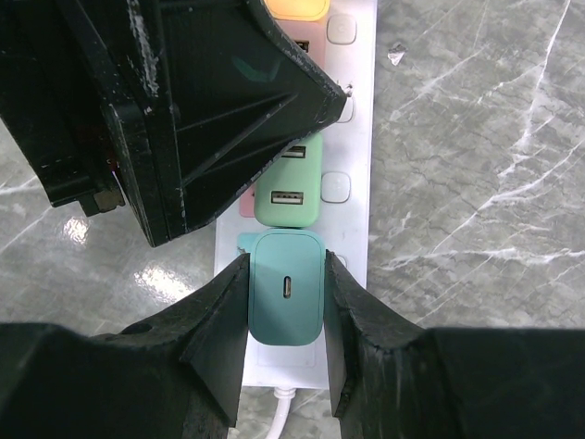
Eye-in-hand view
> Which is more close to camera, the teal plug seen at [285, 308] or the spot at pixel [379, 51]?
Going with the teal plug seen at [285, 308].
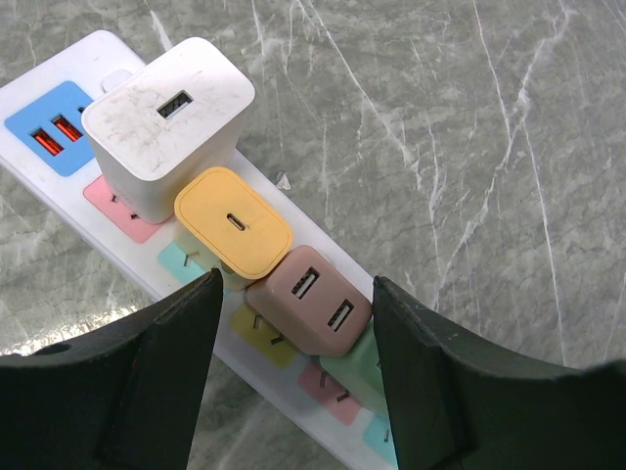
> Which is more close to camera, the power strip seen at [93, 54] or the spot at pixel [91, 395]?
Going with the spot at pixel [91, 395].
